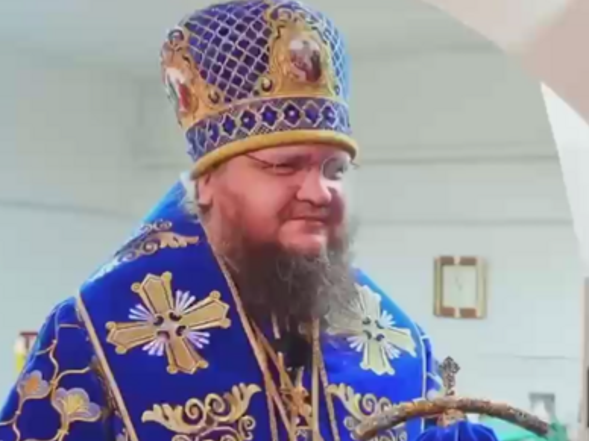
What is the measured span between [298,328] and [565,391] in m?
2.21

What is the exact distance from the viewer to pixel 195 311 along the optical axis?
147 centimetres

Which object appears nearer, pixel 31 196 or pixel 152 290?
pixel 152 290

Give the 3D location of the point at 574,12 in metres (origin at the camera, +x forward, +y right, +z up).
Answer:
(1.89, 0.40, 0.30)

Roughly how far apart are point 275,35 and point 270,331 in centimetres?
33

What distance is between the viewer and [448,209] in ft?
12.4

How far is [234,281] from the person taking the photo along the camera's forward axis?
149 centimetres

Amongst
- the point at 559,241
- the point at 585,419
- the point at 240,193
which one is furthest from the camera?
the point at 559,241

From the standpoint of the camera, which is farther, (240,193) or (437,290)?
(437,290)

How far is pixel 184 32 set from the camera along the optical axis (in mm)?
1518

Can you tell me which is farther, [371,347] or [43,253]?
[43,253]

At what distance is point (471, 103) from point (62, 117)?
126 cm

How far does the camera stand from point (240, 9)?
1484 millimetres

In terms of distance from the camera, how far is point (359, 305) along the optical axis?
155 centimetres

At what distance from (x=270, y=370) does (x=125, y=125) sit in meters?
2.94

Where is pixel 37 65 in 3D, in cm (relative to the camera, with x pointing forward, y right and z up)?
(397, -77, 46)

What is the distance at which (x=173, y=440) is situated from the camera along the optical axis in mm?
1407

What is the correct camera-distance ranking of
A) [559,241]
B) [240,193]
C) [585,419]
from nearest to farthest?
[240,193]
[585,419]
[559,241]

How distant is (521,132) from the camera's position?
3.67 m

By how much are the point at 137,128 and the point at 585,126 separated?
8.59 ft

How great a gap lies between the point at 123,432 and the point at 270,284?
0.22 metres

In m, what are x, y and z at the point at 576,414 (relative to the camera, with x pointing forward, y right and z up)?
(3.55, 0.75, -0.52)

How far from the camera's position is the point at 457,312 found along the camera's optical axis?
373 centimetres
